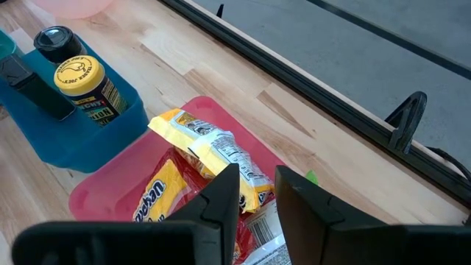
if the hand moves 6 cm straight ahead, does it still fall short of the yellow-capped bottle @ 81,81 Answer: Yes.
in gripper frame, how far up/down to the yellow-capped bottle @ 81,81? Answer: Move 2.0 cm up.
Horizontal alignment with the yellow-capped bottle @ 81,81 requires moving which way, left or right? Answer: For the yellow-capped bottle @ 81,81, it's left.
